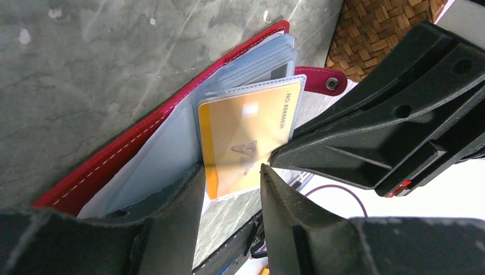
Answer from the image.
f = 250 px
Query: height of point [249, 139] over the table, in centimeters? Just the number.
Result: 2.1
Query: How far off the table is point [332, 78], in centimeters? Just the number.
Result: 3.3
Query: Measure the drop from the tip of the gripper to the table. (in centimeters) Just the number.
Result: 1.8
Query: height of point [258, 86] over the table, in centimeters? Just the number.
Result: 2.1
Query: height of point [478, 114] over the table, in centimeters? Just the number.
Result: 12.1
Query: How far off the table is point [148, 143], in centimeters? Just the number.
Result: 0.0
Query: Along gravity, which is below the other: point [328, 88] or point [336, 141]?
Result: point [328, 88]
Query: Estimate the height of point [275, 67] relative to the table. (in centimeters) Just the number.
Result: 1.9
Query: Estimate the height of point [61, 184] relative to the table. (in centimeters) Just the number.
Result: 0.0
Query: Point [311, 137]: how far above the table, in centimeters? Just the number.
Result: 4.8
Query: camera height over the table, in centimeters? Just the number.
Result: 7.5
